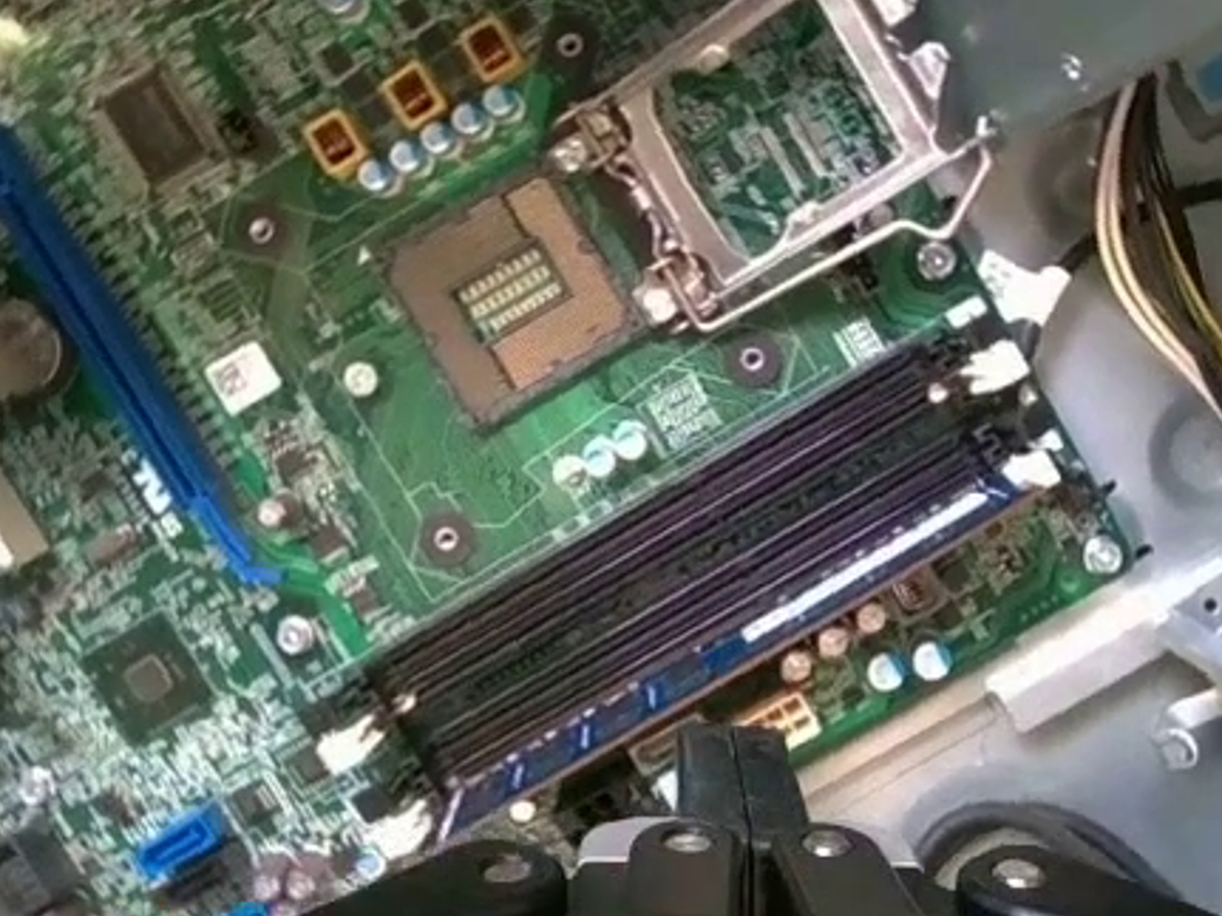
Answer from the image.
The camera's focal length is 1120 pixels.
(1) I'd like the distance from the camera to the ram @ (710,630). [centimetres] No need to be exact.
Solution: Estimated at 23 centimetres.
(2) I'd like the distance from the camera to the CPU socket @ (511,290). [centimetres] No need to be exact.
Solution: Estimated at 23 centimetres.
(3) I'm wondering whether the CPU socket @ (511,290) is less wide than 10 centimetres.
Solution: Yes
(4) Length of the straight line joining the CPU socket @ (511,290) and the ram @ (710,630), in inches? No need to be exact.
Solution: Straight line: 3 inches.
